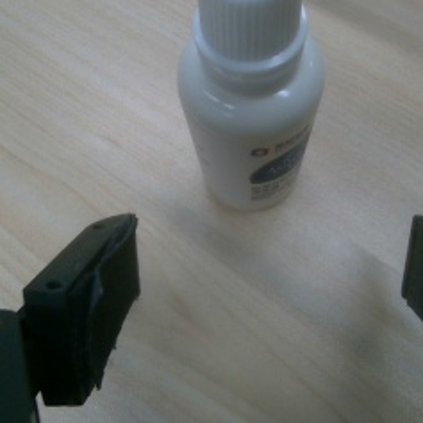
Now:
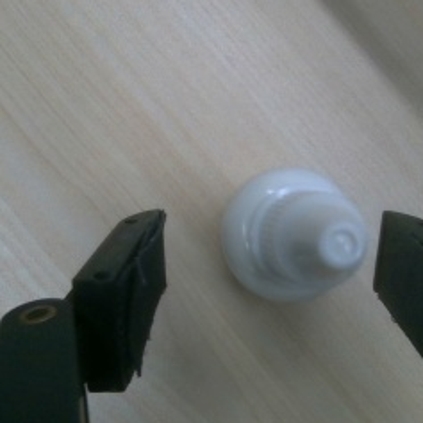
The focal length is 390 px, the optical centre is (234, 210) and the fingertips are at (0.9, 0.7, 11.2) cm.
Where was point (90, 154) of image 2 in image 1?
[60, 143]
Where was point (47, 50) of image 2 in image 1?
[10, 69]
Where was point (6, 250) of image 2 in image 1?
out of view
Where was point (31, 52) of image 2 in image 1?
out of view
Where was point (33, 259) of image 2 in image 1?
[15, 259]
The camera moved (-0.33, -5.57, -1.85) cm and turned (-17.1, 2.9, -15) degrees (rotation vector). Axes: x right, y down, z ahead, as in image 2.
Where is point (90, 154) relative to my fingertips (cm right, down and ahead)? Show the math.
Match in image 1: (60, 143)
Lens distortion: small
Corrected for the turn = (60, 143) rotated by (17.1, -2.9, 15) degrees = (56, -45)
Parallax in y = -45 - 154 = -199 px
Pixels from centre = -45 - 210 = -255 px
Depth = (focal length × move down - pixels from centre × move ahead) / parallax = (390 × (-5.57) - (-255) × (-1.85)) / (-199) = (-2172.3 - 471.75) / (-199) = -2644.05 / (-199) = 13.3 cm
Right of the camera = (x - centre x) × depth / focal length = (90 - 234) × 13.3 / 390 = -4.9 cm
Down from the camera = (y - centre y) × depth / focal length = (154 - 210) × 13.3 / 390 = -1.9 cm
From the fingertips = (right, down, depth) - fingertips = (-4.9, -1.9, 13.3) - (0.9, 0.7, 11.2) = (-5.8, -2.6, 2.1) cm
Would closing now pinch that exact spot? no
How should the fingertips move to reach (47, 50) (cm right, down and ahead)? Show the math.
Match in image 1: (10, 69)
Lens distortion: small
Corrected for the turn = (10, 69) rotated by (17.1, -2.9, 15) degrees = (5, -166)
Parallax in y = -166 - 50 = -216 px
Pixels from centre = -166 - 210 = -376 px
Depth = (focal length × move down - pixels from centre × move ahead) / parallax = (390 × (-5.57) - (-376) × (-1.85)) / (-216) = (-2172.3 - 695.6) / (-216) = -2867.9 / (-216) = 13.3 cm
Right of the camera = (x - centre x) × depth / focal length = (47 - 234) × 13.3 / 390 = -6.4 cm
Down from the camera = (y - centre y) × depth / focal length = (50 - 210) × 13.3 / 390 = -5.5 cm
From the fingertips = (right, down, depth) - fingertips = (-6.4, -5.5, 13.3) - (0.9, 0.7, 11.2) = (-7.3, -6.2, 2.1) cm
Would closing now pinch that exact spot? no
